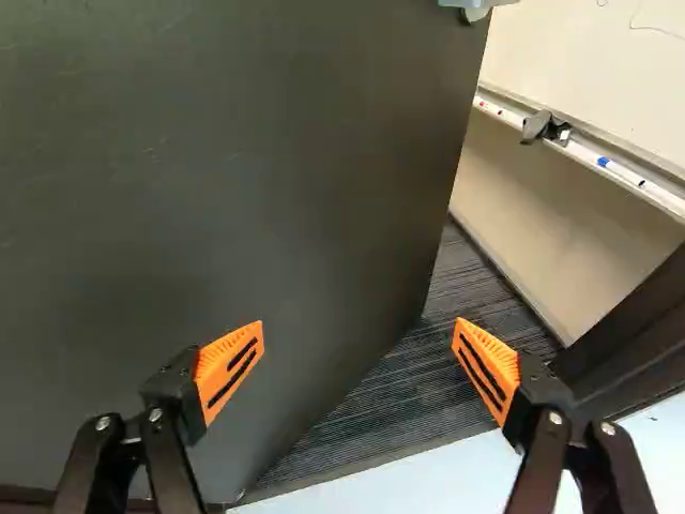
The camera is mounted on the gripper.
Q: For this image, determine the depth of pixel [604, 479]. Answer in mm. Return JSON.
A: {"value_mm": 86}
Q: depth from camera for pixel [153, 299]
Answer in mm. Return JSON.
A: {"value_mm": 271}
Q: From the camera, how far is pixel [278, 260]? Answer in mm. Return JSON.
A: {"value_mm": 370}
Q: Say which is more distant from the camera: pixel [416, 464] or pixel [371, 97]. Return JSON.
A: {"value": "pixel [416, 464]"}
